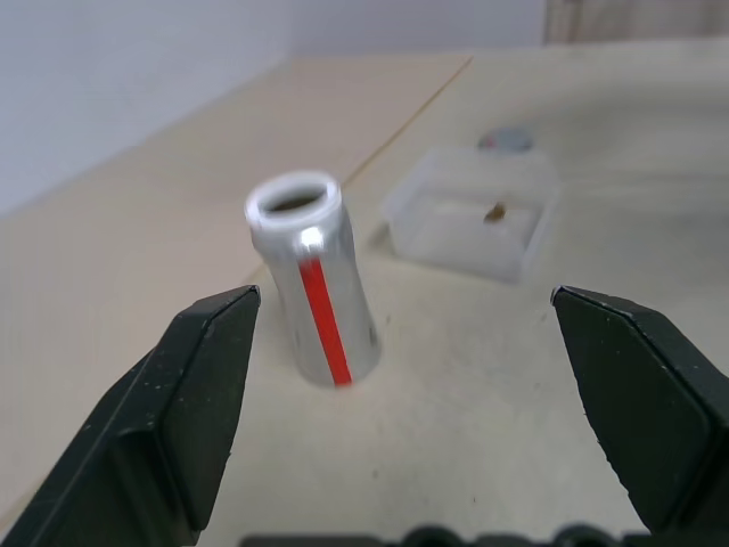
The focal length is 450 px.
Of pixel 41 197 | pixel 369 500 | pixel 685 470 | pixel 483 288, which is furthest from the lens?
pixel 41 197

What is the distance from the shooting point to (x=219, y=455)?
0.076 meters

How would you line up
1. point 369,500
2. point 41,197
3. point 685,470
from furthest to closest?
point 41,197 > point 369,500 > point 685,470

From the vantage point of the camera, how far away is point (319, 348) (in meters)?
0.221

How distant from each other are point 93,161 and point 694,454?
2.154 feet

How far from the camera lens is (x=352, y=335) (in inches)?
8.88

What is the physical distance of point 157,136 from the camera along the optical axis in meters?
0.548

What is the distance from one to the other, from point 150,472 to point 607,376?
0.078 metres

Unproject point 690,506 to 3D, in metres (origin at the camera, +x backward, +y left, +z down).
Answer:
(-0.063, -0.047, 0.033)

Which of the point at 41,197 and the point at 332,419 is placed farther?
the point at 41,197

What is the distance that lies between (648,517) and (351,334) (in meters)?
0.164

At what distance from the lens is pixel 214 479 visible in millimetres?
74

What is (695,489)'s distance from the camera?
0.063 metres

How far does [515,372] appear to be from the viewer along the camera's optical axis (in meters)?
0.221

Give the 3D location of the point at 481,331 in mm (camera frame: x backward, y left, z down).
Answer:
(-243, -63, 30)

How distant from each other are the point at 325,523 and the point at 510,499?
7.5 centimetres

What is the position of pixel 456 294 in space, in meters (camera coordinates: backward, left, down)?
(-0.267, -0.054, 0.011)

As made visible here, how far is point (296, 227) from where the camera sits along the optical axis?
185 millimetres

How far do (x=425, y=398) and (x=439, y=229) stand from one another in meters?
0.136

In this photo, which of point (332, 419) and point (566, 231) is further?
point (566, 231)

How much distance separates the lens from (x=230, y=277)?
12.18 inches

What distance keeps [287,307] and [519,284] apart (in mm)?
139
